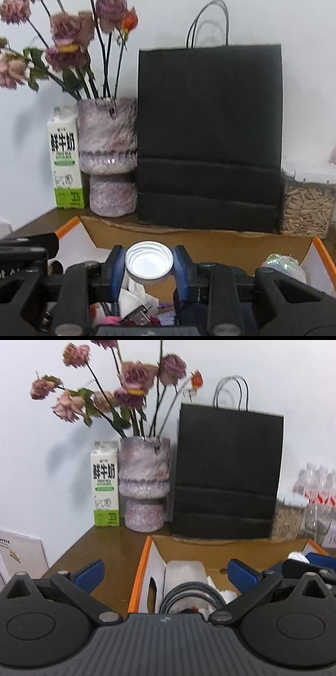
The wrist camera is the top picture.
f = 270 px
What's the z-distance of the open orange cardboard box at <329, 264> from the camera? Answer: 23.9 cm.
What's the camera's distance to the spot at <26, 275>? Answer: 7.7 cm.
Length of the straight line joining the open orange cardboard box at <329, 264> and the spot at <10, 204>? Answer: 92.7 cm.
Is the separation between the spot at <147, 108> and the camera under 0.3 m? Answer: Nope.
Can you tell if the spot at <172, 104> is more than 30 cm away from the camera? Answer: Yep.
